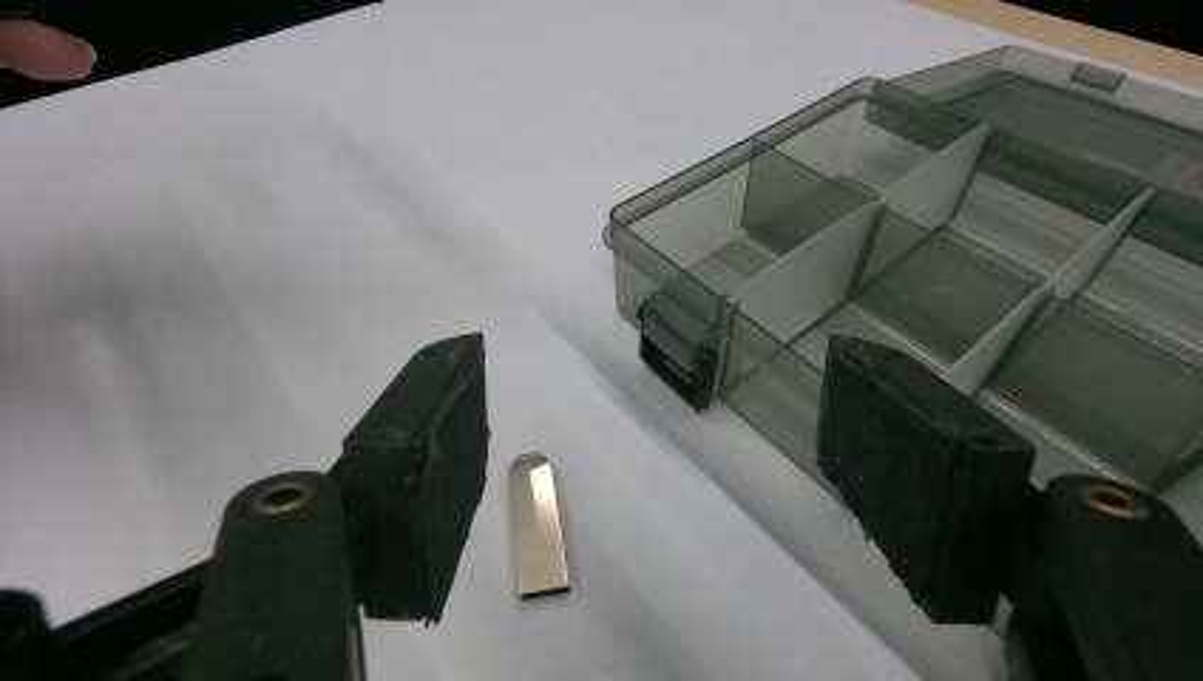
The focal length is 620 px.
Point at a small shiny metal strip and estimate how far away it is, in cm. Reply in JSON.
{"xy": [540, 560], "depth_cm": 15.2}
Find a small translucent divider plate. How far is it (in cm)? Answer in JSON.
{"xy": [954, 219], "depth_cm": 23.0}
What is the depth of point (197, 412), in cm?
18.9
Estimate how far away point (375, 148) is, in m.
0.286
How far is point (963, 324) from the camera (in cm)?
17.8
